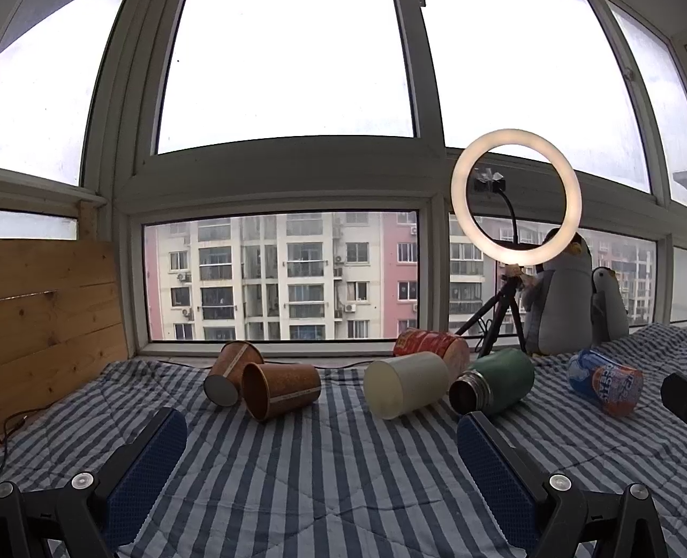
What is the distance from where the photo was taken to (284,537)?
0.587 feet

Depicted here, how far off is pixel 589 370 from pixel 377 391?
316 mm

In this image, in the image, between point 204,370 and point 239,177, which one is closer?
point 204,370

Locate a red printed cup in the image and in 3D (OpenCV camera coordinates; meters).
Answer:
(433, 347), at (0.130, 0.095, 0.453)

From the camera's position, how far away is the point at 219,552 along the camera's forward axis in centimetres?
15.4

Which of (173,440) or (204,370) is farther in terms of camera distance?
(204,370)

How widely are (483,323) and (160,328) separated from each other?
0.743 metres

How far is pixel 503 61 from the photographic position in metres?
0.695

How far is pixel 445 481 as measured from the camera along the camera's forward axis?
245 mm

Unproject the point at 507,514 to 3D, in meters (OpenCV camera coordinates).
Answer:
(0.046, 0.062, 0.064)

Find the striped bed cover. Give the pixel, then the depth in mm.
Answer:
[321, 510], 214 mm

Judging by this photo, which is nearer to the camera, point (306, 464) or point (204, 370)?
point (306, 464)

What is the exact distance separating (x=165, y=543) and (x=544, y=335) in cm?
73.3

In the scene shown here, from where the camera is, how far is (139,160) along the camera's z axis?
0.623m

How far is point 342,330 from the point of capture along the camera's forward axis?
73.7 centimetres

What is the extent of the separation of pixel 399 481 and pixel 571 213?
51.5 centimetres

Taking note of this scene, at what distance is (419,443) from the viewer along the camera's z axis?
313 millimetres

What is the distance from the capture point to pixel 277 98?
2.141 ft

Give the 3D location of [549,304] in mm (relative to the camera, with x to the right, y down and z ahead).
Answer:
(453, 45, 624)
